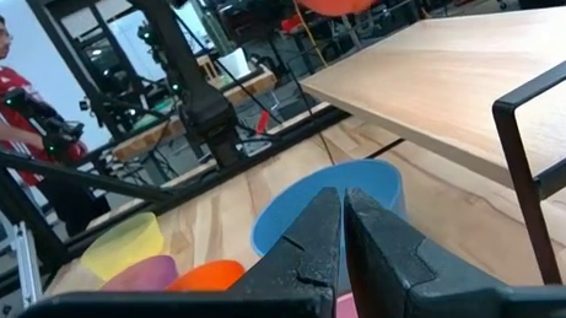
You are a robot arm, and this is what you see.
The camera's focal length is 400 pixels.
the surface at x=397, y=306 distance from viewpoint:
7cm
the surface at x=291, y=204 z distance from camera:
43cm
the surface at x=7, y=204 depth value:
72cm
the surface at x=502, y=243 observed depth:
32cm
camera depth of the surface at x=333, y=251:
7cm
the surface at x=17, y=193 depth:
72cm
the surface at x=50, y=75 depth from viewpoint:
259cm
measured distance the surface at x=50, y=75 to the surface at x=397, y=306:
298cm
